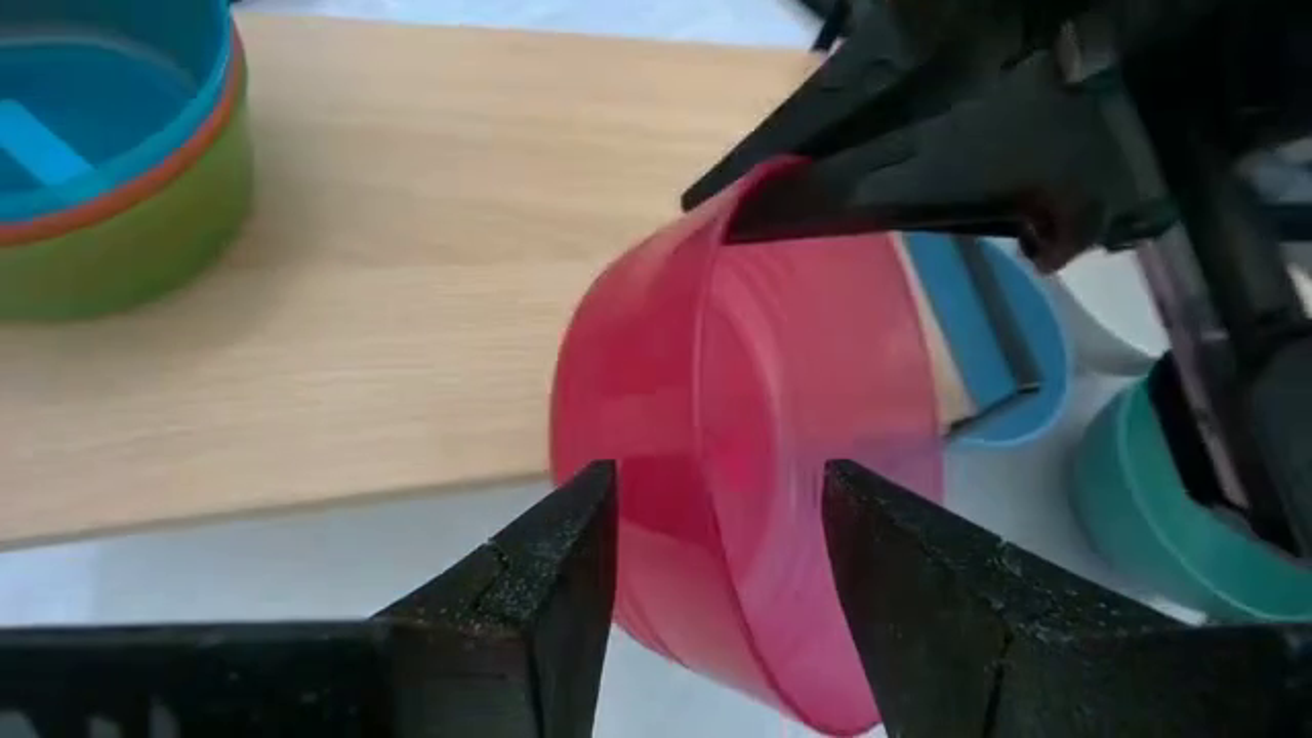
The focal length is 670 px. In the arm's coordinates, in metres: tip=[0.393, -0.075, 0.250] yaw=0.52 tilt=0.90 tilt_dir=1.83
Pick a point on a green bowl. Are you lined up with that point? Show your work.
Green bowl: at (89, 273)
Spot straight below the gripper: (713, 501)
Offset right in the picture: about -0.142 m
Offset up in the picture: about 0.070 m
Picture right, in the arm's axes = (cos(yaw), sin(yaw)) = (cos(0.52), sin(0.52)) = (0.868, 0.497)
Picture up, in the arm's axes = (-sin(yaw), cos(yaw)) = (-0.497, 0.868)
Move = offset right * picture right + offset up * picture up = -0.142 * (0.868, 0.497) + 0.070 * (-0.497, 0.868) = (-0.158, -0.010) m
Goal = tip + move = (0.393, -0.075) + (-0.158, -0.010) = (0.235, -0.085) m
Length of the move = sqrt((-0.158)^2 + (-0.010)^2) = 0.158 m
Lined up (within 0.02 m)? 0.158 >= 0.02, so no
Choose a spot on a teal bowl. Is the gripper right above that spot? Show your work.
Teal bowl: at (1140, 534)
Spot straight below the gripper: (713, 501)
Offset right in the picture: about 0.320 m
Offset up in the picture: about 0.067 m (as if seen from straight overhead; perspective puts the point's pixel below the landing spot)
Picture right, in the arm's axes = (cos(yaw), sin(yaw)) = (cos(0.52), sin(0.52)) = (0.868, 0.497)
Picture up, in the arm's axes = (-sin(yaw), cos(yaw)) = (-0.497, 0.868)
Move = offset right * picture right + offset up * picture up = 0.320 * (0.868, 0.497) + 0.067 * (-0.497, 0.868) = (0.244, 0.217) m
Goal = tip + move = (0.393, -0.075) + (0.244, 0.217) = (0.637, 0.142) m
Length of the move = sqrt(0.244^2 + 0.217^2) = 0.327 m
Lined up (within 0.02 m)? 0.327 >= 0.02, so no
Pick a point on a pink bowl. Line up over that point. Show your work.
Pink bowl: at (745, 372)
Spot straight below the gripper: (713, 501)
Offset right in the picture: about 0.029 m
Offset up in the picture: about 0.054 m
Picture right, in the arm's axes = (cos(yaw), sin(yaw)) = (cos(0.52), sin(0.52)) = (0.868, 0.497)
Picture up, in the arm's axes = (-sin(yaw), cos(yaw)) = (-0.497, 0.868)
Move = offset right * picture right + offset up * picture up = 0.029 * (0.868, 0.497) + 0.054 * (-0.497, 0.868) = (-0.002, 0.061) m
Goal = tip + move = (0.393, -0.075) + (-0.002, 0.061) = (0.391, -0.014) m
Length of the move = sqrt((-0.002)^2 + 0.061^2) = 0.061 m
Lined up already (within 0.02 m)? 0.061 >= 0.02, so no
